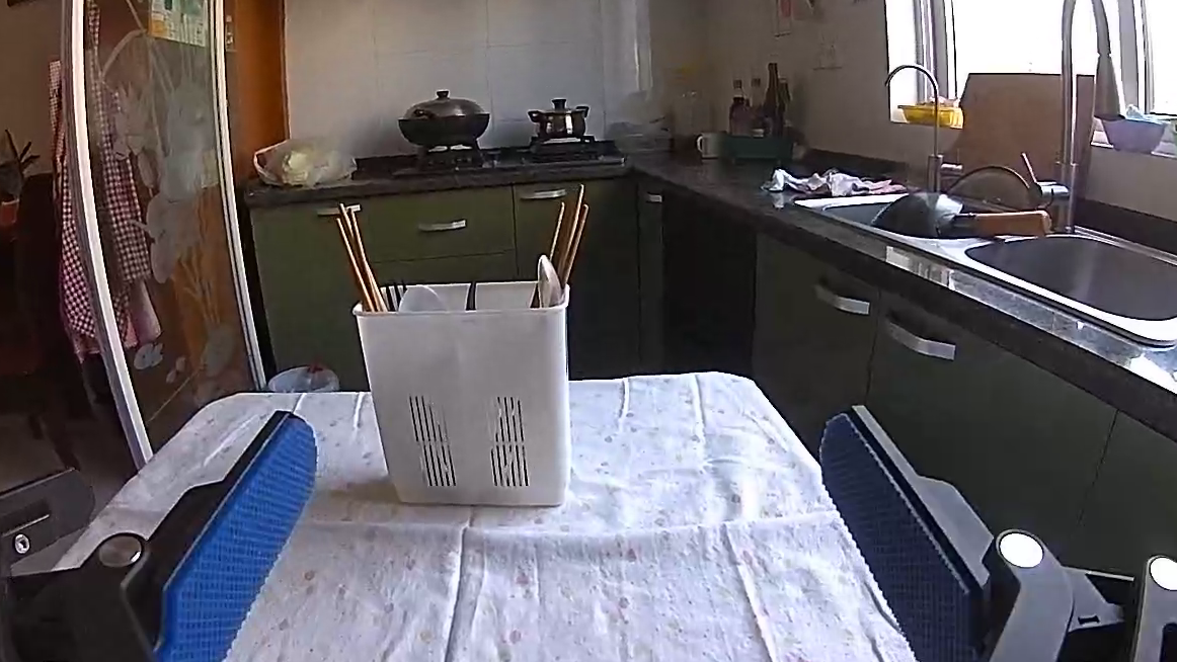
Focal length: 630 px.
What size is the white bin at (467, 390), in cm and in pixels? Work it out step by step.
Real size ≈ 16.6 cm
Edges: (460, 283), (466, 503)
Apparent size = √((466 − 460)² + (503 − 283)²) = 220 px
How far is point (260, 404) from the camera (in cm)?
60.7
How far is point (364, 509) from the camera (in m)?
0.434
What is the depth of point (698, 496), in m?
0.434
